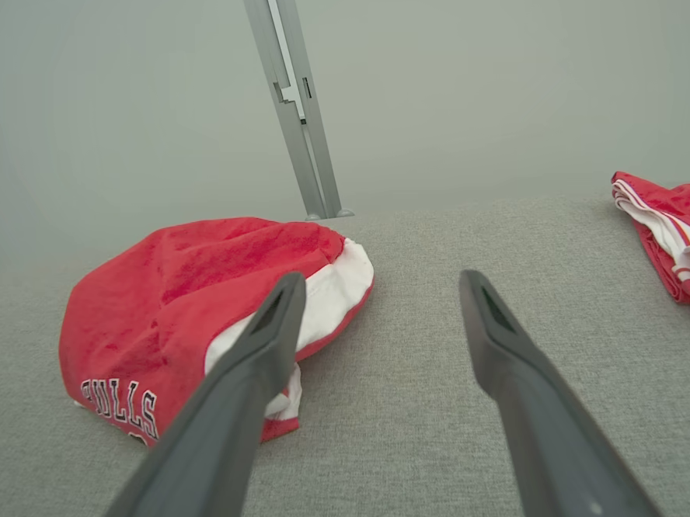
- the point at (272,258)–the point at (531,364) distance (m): 0.233
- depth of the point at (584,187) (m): 0.705
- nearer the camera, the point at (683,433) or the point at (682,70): point at (683,433)
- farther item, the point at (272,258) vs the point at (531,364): point at (272,258)
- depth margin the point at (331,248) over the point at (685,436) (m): 0.133
